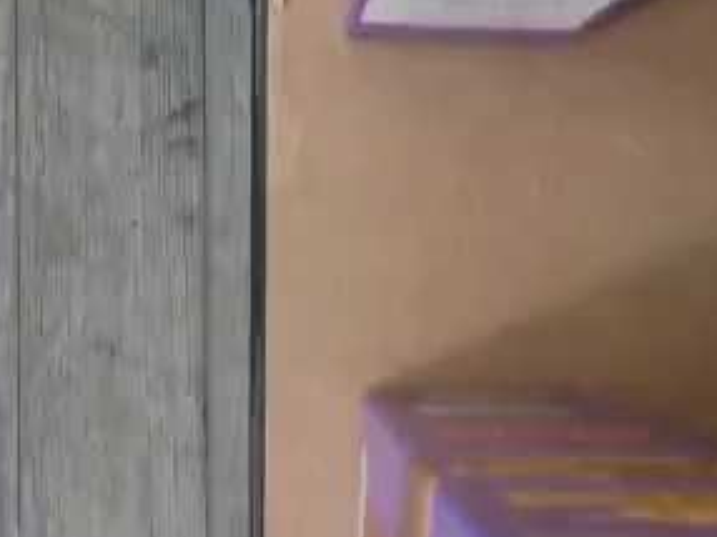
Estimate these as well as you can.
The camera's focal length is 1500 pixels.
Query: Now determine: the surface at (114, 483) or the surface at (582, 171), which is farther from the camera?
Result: the surface at (114, 483)
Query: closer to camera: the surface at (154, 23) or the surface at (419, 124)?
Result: the surface at (419, 124)
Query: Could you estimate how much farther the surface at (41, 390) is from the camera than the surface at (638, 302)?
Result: 0.063 m
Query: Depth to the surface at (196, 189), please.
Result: 0.380 m
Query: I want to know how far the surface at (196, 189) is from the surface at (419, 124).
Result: 0.086 m
